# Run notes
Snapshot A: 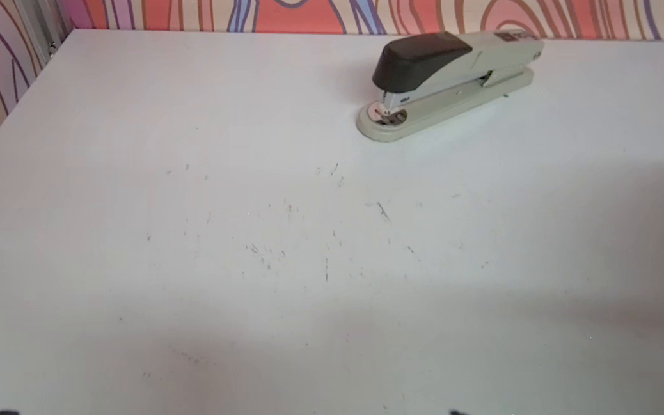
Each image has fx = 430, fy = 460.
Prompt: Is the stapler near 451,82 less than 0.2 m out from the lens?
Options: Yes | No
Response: No

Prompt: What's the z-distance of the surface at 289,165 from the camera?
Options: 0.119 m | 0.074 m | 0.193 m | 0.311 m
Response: 0.311 m

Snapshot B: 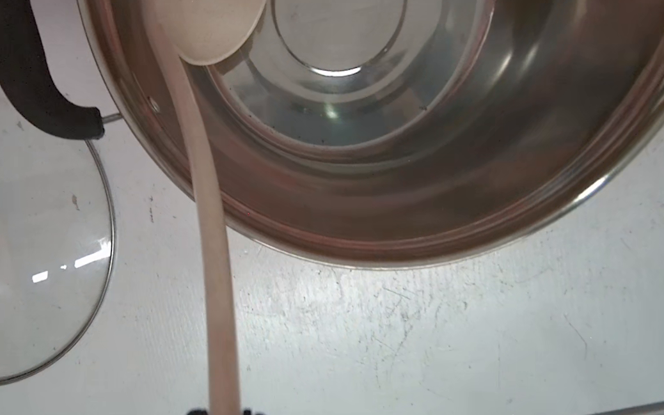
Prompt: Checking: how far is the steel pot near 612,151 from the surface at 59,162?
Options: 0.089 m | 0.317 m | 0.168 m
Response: 0.317 m

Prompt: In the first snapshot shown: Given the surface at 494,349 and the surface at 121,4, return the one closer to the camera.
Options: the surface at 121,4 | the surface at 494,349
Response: the surface at 494,349

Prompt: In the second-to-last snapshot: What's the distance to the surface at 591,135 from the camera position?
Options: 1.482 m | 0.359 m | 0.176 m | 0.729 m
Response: 0.359 m

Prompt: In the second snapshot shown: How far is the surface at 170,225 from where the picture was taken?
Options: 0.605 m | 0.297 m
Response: 0.297 m

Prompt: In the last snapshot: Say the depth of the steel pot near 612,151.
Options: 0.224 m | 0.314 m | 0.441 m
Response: 0.224 m

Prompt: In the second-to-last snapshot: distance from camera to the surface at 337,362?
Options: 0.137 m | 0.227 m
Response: 0.227 m

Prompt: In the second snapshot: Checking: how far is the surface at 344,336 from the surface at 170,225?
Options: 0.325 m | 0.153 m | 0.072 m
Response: 0.153 m

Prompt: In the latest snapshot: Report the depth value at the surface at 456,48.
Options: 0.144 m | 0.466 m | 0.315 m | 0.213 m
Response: 0.315 m

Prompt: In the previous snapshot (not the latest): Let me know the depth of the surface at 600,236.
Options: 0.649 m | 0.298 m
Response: 0.298 m

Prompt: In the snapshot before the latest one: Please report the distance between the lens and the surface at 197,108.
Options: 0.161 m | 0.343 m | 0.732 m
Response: 0.343 m

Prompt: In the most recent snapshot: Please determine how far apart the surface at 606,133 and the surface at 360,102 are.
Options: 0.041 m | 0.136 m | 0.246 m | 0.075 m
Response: 0.136 m

